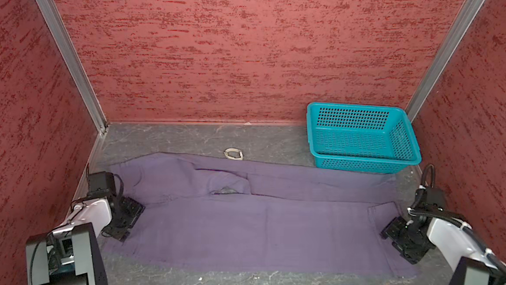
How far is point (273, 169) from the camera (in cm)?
108.5
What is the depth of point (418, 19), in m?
0.95
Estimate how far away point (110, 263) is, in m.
0.89
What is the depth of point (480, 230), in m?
0.89
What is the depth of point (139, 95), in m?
1.17
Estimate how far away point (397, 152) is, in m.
1.12
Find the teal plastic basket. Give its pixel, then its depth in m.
(370, 138), 1.202 m
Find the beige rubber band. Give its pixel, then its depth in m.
(233, 155), 1.147 m
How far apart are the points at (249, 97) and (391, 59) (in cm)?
49.4
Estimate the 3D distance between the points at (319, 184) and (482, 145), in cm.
46.2
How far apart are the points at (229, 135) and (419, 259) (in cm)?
72.3
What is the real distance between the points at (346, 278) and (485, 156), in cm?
51.0
